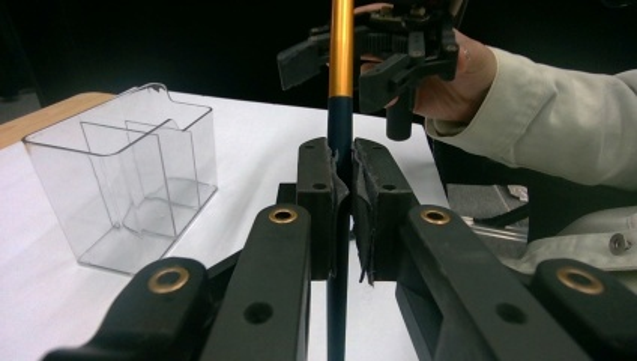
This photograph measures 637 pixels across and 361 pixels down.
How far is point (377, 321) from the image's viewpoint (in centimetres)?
22.3

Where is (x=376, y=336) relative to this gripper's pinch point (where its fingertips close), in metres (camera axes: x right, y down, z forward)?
(0.029, 0.097, 0.102)

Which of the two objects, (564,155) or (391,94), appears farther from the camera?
(564,155)

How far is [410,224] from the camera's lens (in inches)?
2.86

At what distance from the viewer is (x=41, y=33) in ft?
3.64

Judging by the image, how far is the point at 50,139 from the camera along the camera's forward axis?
0.671 feet

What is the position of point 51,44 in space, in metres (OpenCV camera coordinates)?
(-0.910, -0.465, 1.108)

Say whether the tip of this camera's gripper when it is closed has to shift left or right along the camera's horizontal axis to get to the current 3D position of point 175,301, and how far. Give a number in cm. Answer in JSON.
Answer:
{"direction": "left", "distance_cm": 3.4}

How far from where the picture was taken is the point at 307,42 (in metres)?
0.24

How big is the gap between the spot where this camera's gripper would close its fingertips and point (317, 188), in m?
0.03

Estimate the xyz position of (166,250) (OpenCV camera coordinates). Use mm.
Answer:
(-120, 56, 257)

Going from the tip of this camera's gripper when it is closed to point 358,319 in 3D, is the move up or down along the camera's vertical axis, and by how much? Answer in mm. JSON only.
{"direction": "down", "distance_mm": 89}

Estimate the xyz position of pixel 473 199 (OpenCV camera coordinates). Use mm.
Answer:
(758, 94, 1564)

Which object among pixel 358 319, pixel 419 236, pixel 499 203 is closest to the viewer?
pixel 419 236

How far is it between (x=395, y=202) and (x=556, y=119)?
1.030 ft

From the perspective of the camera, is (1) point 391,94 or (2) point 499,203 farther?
(2) point 499,203

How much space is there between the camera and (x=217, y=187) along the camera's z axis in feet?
1.10

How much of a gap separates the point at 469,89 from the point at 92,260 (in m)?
0.34

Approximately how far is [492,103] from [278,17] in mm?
629

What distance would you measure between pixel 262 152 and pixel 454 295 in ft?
1.23

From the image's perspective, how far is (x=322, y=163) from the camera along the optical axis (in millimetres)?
88

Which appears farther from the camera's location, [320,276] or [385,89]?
[385,89]

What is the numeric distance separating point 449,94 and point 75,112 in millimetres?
523

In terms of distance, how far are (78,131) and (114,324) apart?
0.23 m

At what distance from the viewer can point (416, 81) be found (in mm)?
209

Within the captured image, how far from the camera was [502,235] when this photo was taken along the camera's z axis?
1302mm

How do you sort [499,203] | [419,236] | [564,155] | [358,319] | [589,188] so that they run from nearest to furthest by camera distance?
1. [419,236]
2. [358,319]
3. [564,155]
4. [589,188]
5. [499,203]
